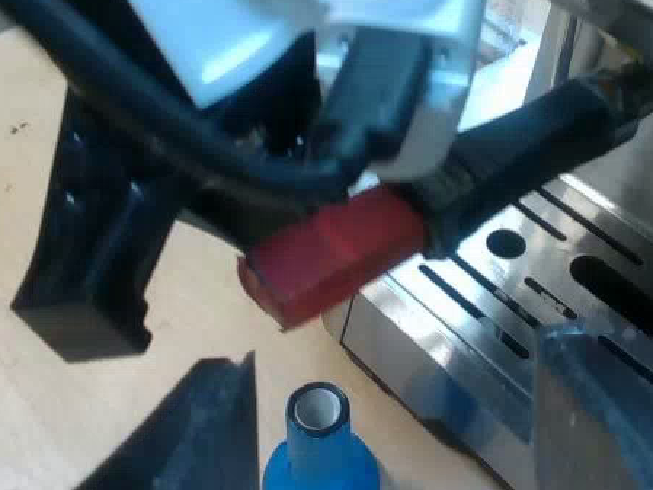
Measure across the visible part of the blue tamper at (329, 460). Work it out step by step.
Physical size: about 4.5 cm
Edges: (269, 460), (374, 460)
Size in the image = 374 - 269 = 105 px
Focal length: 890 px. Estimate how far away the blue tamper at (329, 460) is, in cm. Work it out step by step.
Depth = focal length * physical size / size in the image = 890 * 4.5 / 105 = 38.1 cm
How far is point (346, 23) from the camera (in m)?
0.160
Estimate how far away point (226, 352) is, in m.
0.439
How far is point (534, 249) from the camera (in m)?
0.414
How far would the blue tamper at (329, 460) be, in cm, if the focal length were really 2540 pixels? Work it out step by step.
Depth = focal length * physical size / size in the image = 2540 * 4.5 / 105 = 108.9 cm
